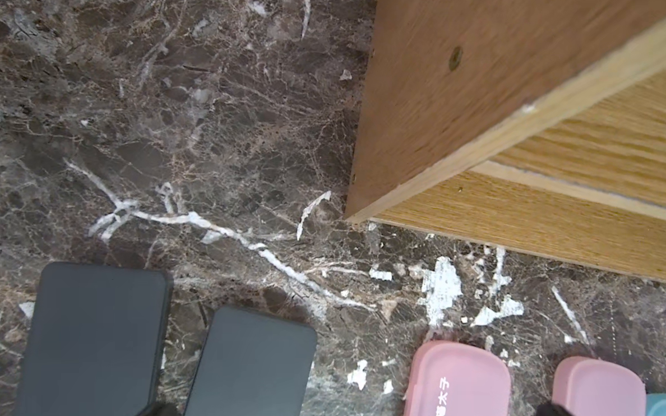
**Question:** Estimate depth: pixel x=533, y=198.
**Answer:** 11.5 inches.

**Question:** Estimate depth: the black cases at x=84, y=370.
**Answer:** 8.6 inches.

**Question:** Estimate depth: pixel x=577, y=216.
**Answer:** 11.7 inches.

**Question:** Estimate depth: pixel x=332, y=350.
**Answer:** 10.7 inches.

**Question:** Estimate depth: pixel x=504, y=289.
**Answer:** 11.8 inches.

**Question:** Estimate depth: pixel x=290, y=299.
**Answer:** 10.7 inches.

